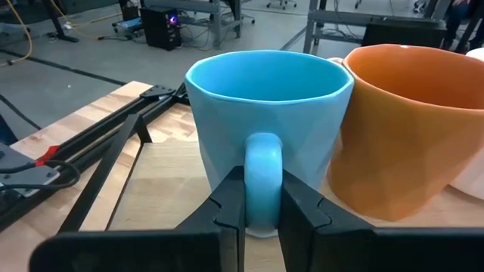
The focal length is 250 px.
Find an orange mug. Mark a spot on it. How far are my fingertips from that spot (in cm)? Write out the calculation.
Where the fingertips would meet: pixel (264, 177), depth: about 10.9 cm
Orange mug: pixel (400, 129), depth: about 12.1 cm
Forward = object depth - fingertip depth = 12.1 - 10.9 = 1.2 cm
Right of the fingertips: about 6.9 cm
Down from the fingertips: about -2.1 cm
Distance = sqrt(forward^2 + right^2 + down^2) = sqrt(1.2^2 + 6.9^2 + (-2.1)^2) = 7.3 cm
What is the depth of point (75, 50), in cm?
345.4
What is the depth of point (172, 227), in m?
0.17
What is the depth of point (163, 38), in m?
3.27
